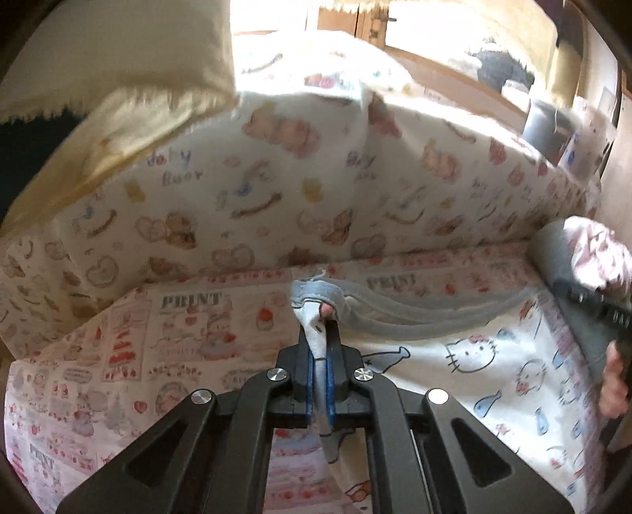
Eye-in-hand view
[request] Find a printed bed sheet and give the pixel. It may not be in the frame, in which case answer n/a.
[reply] (x=118, y=356)
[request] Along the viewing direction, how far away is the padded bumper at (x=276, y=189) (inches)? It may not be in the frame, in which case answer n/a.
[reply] 6.1 inches.
